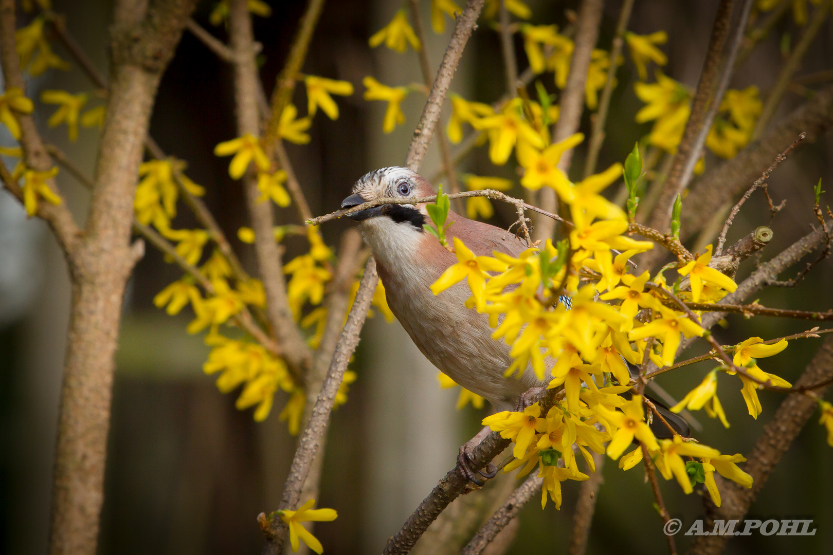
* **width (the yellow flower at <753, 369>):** 38 mm
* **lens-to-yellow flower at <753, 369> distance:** 397 mm
